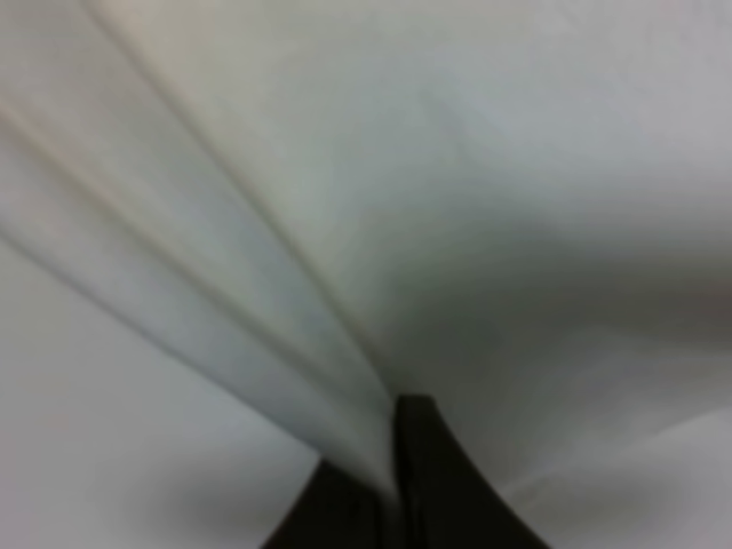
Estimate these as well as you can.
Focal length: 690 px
distance from camera to the cloth seen at (378, 193)? Tell me briefly.
=> Estimated at 0.155 metres.
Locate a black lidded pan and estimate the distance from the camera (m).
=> I can't see the black lidded pan here.
